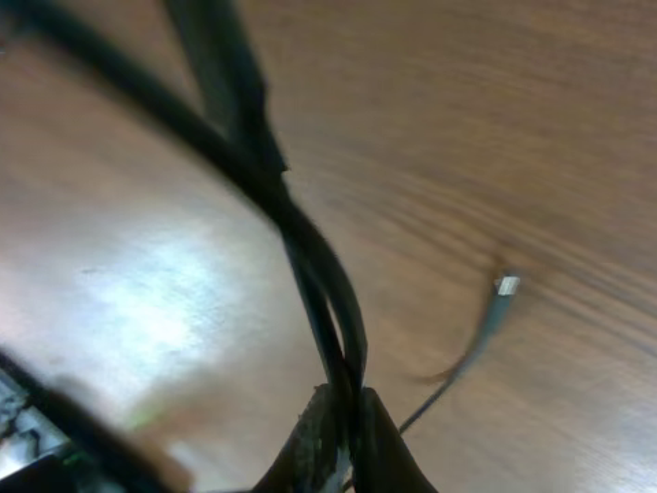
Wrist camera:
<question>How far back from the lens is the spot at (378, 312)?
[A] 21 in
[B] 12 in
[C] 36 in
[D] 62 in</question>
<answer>B</answer>
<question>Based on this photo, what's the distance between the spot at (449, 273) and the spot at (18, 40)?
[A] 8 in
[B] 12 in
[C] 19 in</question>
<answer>C</answer>
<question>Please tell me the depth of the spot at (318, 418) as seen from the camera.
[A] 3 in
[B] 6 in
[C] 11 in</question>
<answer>A</answer>
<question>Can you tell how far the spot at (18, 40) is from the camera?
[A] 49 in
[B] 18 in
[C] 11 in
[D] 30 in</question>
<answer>B</answer>
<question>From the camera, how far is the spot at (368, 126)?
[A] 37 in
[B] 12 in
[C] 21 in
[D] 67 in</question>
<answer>B</answer>
